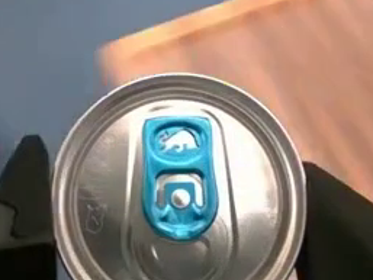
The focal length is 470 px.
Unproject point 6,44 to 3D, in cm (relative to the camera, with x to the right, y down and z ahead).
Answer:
(-20.6, -10.9, 51.9)

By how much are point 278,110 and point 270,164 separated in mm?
245

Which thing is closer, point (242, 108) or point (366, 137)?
point (242, 108)

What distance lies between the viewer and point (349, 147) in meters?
0.331

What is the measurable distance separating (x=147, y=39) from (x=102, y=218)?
0.274 meters

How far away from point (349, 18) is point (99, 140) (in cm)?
32.9

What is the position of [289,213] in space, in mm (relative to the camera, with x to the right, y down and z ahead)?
(20, 14, 95)

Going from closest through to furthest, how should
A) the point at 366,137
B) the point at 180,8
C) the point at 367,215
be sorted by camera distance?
1. the point at 367,215
2. the point at 366,137
3. the point at 180,8

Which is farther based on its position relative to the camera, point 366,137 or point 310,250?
point 366,137

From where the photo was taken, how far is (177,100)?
10.0 cm

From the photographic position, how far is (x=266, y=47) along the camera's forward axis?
0.358 metres

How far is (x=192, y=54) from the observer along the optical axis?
0.349m

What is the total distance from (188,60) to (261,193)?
0.261 meters

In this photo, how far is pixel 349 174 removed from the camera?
0.323 meters

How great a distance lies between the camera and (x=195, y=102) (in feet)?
0.330

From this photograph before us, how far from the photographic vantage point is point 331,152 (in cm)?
32.8

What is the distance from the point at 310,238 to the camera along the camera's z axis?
0.094 m
